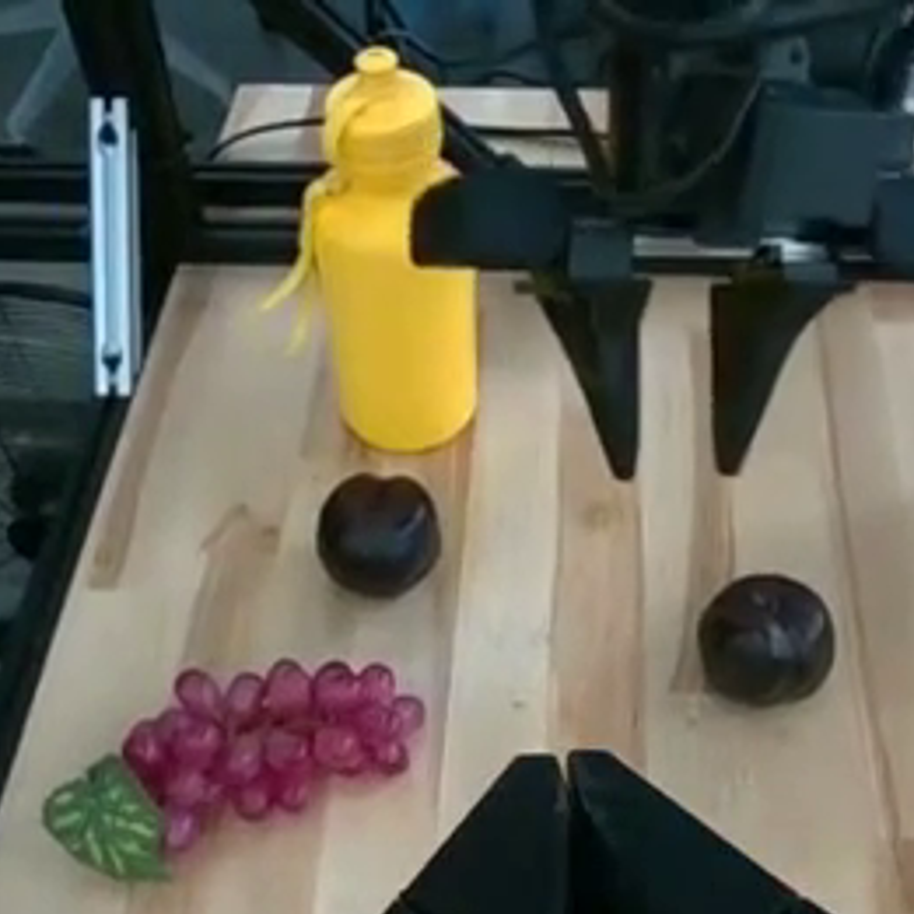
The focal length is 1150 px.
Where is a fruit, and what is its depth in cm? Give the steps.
Location: (761, 632)
Opposite edges: (698, 640), (831, 640)
Apparent size = 831 − 698 = 133 px
Real size ≈ 5.4 cm
Depth = focal length × real size / apparent size = 1150 × 5.4 / 133 = 46.7 cm
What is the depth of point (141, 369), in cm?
63.1
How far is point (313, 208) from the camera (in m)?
0.49
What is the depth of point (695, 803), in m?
0.48
